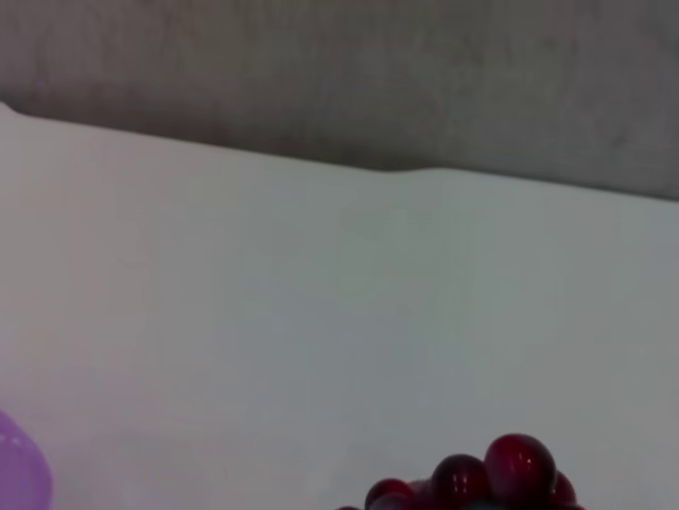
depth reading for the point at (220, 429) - 11.2 inches
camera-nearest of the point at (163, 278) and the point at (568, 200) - the point at (163, 278)
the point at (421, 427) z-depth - 11.5 inches
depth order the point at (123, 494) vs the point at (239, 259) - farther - the point at (239, 259)
